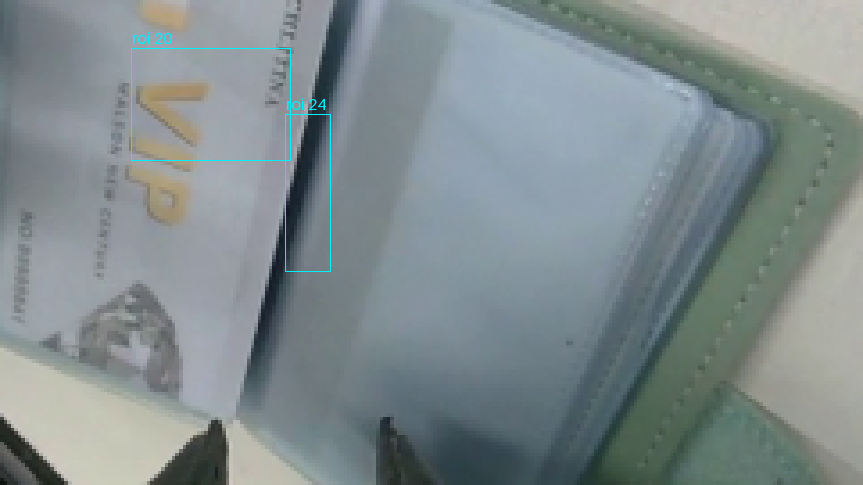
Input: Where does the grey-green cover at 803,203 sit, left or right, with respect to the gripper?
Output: right
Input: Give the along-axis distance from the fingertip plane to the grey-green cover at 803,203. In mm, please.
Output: approx. 10mm
